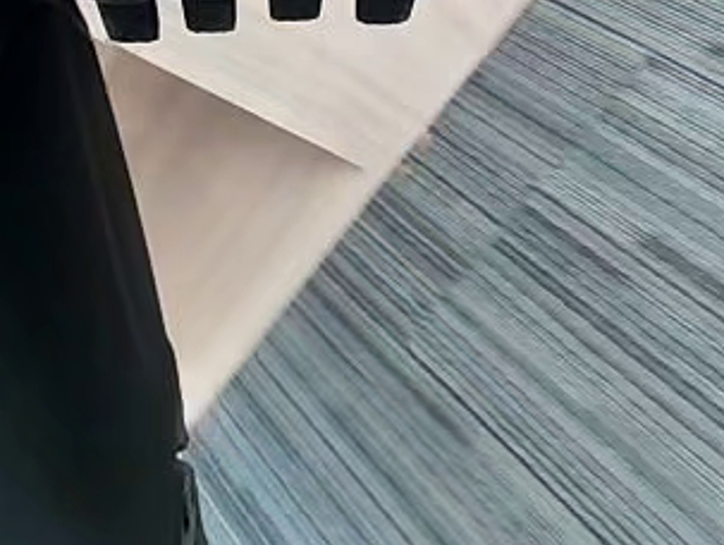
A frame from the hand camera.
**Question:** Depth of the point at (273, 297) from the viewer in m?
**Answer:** The camera is 0.702 m from the point at (273, 297).

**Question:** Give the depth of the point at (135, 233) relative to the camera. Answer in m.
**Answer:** 0.066 m from the camera.

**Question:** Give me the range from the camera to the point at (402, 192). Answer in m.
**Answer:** I'd say 0.674 m.

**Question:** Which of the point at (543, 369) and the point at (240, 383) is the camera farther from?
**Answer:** the point at (240, 383)

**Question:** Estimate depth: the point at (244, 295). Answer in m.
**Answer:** 0.685 m.

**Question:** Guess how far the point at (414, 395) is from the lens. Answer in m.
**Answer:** 0.653 m from the camera.

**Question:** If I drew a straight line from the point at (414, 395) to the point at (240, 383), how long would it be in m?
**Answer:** Somewhere around 0.186 m.

